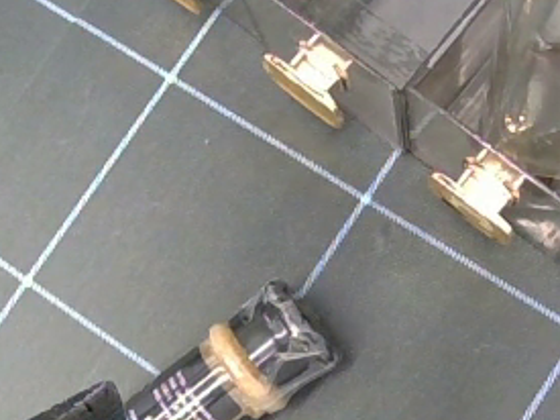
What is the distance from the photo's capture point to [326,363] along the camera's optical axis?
29.4 centimetres

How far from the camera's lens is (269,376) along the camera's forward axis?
0.951 ft

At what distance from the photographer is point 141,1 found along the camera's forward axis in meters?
0.383

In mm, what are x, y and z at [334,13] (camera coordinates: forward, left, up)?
(362, -25, 85)

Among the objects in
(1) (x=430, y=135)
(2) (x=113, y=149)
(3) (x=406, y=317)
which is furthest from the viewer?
(2) (x=113, y=149)

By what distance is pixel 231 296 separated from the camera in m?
0.338

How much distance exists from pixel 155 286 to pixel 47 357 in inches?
2.17

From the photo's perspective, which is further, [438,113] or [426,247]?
[426,247]

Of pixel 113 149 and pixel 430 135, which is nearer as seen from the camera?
pixel 430 135

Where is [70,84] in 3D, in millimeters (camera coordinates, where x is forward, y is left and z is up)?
(379, 92, 55)

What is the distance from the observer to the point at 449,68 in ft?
0.949

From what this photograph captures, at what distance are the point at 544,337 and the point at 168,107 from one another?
0.624ft

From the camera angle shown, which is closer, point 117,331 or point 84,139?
point 117,331

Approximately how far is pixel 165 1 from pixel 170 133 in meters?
0.063

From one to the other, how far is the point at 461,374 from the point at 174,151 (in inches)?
6.15

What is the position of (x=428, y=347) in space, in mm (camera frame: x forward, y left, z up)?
(315, -60, -55)

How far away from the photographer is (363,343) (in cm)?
32.1

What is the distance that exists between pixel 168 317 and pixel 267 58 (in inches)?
4.48

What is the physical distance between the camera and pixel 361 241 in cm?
33.3

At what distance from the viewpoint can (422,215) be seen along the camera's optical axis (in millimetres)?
331

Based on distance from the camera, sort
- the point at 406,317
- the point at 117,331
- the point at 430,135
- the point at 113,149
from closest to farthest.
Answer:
the point at 430,135 → the point at 406,317 → the point at 117,331 → the point at 113,149

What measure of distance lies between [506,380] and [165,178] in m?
0.168

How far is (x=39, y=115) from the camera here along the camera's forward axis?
14.88 inches
